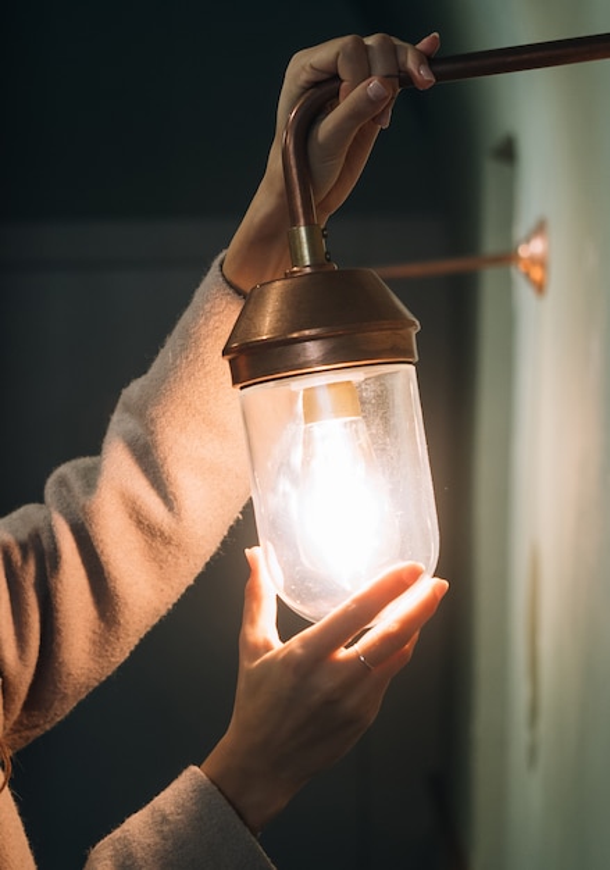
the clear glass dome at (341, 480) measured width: 11.8 centimeters
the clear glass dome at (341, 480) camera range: 108.1 centimeters
